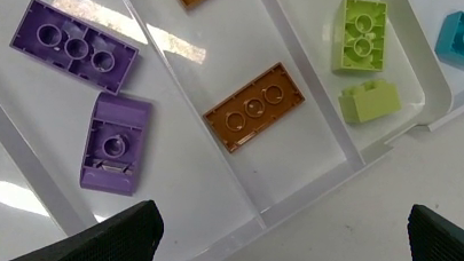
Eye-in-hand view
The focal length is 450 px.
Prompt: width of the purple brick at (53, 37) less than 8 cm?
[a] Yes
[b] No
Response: a

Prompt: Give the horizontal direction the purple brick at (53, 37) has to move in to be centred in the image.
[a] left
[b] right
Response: b

